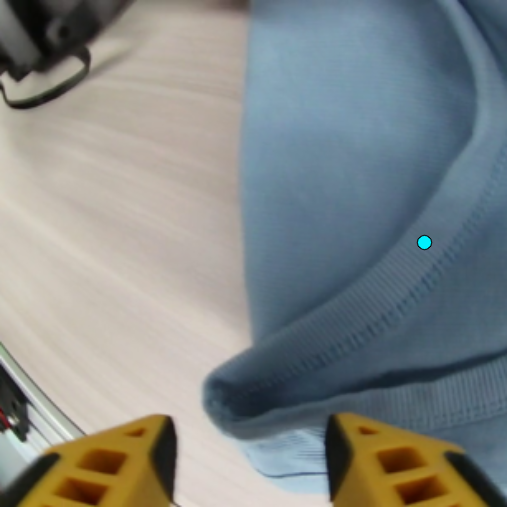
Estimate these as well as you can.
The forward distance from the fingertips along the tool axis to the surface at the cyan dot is 33 mm.
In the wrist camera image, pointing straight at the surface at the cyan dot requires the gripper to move up.
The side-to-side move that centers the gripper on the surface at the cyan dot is 50 mm to the right.
